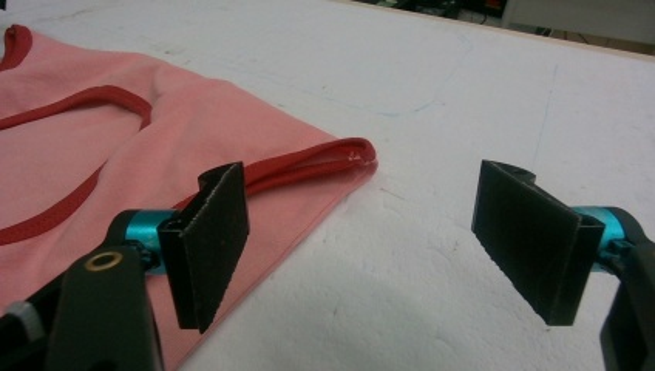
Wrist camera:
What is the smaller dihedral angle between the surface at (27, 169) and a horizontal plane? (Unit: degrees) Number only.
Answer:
2
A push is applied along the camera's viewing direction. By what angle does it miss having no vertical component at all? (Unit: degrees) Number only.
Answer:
44
